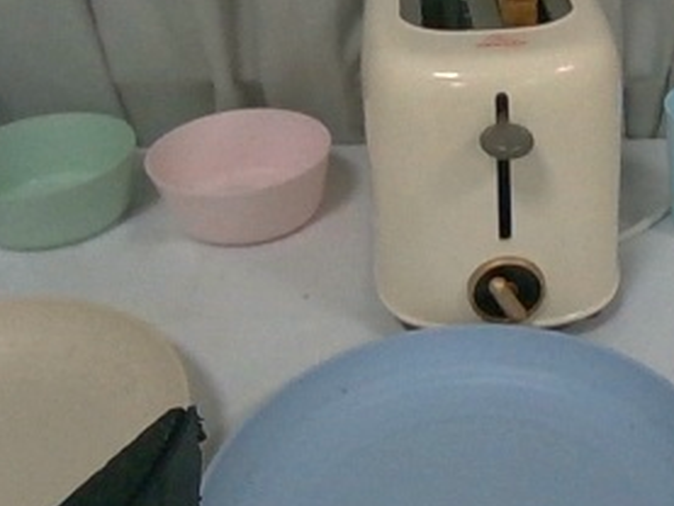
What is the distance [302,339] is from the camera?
0.553 meters

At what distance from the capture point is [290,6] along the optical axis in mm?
657

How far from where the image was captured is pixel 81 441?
49.5 centimetres

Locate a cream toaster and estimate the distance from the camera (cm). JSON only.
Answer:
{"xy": [497, 149], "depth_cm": 43.4}

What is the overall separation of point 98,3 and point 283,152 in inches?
6.35

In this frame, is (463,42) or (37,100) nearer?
(463,42)

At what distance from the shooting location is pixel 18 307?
567 mm

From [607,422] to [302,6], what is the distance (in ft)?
1.159

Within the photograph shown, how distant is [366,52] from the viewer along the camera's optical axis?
491 mm

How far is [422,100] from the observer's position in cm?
45.2

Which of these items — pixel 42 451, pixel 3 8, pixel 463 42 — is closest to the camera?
pixel 463 42

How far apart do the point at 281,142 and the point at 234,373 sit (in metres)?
0.220

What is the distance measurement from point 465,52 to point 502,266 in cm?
11.0

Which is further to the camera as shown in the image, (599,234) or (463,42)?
(599,234)

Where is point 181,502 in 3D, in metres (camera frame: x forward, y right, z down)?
(0.095, -0.014, 0.023)

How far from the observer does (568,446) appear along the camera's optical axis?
0.452 meters

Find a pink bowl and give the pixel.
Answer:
(237, 173)

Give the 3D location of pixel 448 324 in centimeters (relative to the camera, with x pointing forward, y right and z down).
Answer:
(51.3, 6.0, 3.8)

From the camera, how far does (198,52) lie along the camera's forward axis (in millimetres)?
700
